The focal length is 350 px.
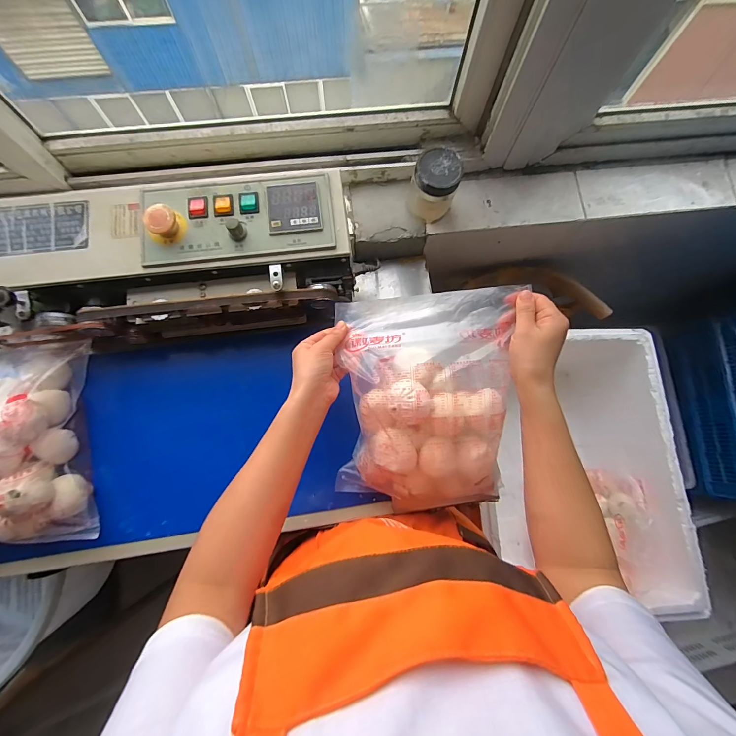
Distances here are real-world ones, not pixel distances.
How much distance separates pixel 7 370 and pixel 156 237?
0.947 ft

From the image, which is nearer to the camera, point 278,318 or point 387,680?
point 387,680

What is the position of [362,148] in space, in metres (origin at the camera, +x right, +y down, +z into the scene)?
(-0.010, -0.422, 0.665)

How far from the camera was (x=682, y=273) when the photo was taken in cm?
111.0

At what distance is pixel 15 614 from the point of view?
2.595 ft

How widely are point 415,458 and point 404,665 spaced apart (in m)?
0.239

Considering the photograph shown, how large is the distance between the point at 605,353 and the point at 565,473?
0.634 m

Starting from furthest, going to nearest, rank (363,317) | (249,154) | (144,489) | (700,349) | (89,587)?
(700,349) > (89,587) > (249,154) > (144,489) > (363,317)

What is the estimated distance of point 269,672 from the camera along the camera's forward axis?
0.199 metres

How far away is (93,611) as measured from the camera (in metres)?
0.775

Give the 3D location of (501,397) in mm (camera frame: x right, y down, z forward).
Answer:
(158, 35, 410)

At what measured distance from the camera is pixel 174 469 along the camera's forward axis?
585mm

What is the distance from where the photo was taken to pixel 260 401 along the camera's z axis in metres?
0.696

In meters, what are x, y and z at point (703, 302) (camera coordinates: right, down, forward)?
(1.054, -0.205, 1.089)

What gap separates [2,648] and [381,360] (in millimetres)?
1033

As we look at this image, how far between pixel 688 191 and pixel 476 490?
75.4 centimetres

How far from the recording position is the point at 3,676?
22.73 inches

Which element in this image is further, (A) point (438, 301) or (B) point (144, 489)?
(B) point (144, 489)

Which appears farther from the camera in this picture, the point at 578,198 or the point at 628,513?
the point at 628,513

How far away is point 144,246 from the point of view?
44.8cm

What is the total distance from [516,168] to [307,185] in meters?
0.468

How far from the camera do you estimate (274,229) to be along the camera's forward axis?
1.494 ft

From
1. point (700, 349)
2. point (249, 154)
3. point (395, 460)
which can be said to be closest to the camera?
point (395, 460)
